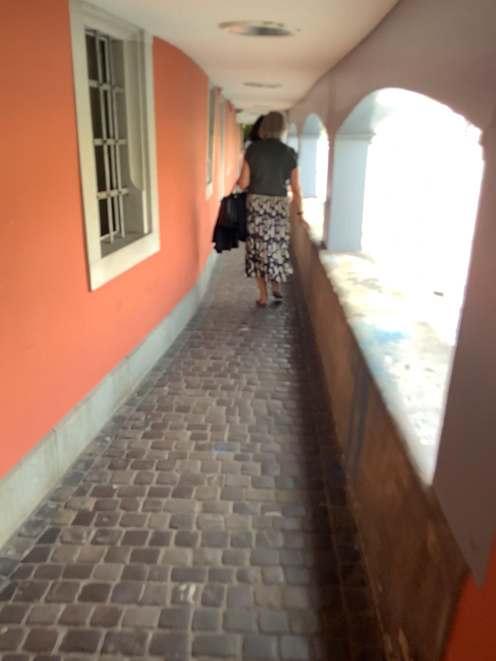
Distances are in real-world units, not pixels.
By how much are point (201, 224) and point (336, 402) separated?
223 centimetres

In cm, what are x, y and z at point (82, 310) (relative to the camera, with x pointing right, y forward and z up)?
(-76, 253, 6)

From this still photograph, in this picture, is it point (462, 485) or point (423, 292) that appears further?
point (423, 292)

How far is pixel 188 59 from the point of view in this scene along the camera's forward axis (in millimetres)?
3703

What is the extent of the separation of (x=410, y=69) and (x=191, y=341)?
2609 mm

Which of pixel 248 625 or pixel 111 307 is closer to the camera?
pixel 248 625

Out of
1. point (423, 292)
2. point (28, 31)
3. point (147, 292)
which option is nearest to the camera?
point (28, 31)

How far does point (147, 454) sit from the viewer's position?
103 inches

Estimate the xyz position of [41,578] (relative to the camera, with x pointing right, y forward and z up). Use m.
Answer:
(-0.71, 1.88, -0.88)

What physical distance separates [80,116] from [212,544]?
1963mm

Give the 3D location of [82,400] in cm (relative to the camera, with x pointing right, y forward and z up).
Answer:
(-78, 258, -36)

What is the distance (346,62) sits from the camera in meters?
3.27

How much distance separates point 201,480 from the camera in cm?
243

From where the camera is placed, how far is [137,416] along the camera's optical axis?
9.65ft

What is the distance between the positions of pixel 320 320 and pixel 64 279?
1.56 m

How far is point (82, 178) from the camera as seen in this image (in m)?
2.44

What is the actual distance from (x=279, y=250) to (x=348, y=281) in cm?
132

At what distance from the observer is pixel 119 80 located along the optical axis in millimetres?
3148

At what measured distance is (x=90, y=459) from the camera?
255 centimetres

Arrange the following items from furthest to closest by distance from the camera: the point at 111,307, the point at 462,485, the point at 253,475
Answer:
1. the point at 111,307
2. the point at 253,475
3. the point at 462,485

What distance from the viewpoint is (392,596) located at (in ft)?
5.26

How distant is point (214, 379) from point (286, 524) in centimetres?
137

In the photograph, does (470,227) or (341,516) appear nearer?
(470,227)
